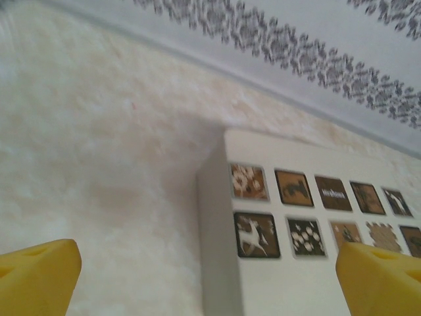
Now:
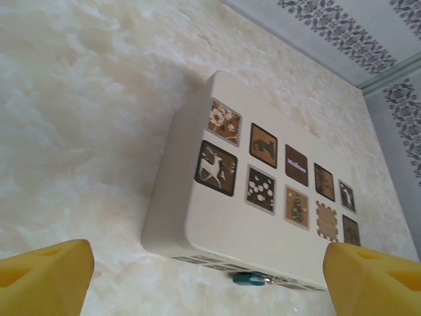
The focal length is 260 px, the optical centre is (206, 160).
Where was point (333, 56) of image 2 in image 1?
out of view
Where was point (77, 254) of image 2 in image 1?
on the gripper
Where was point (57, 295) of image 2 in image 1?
on the gripper
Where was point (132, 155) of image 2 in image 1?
hidden
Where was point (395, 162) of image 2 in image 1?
out of view
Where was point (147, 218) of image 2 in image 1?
out of view
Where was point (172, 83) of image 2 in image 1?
hidden
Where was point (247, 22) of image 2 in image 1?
[357, 136]
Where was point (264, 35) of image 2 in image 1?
[375, 147]
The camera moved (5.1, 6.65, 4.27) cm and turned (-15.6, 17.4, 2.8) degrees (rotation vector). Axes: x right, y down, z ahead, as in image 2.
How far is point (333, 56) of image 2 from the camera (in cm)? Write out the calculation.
Same point in image 1: out of view, so can't triangulate
Estimated depth ≈ 69.2 cm
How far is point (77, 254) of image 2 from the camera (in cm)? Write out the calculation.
Same point in image 1: it moves with the camera, so can't triangulate
Estimated depth ≈ 8.4 cm
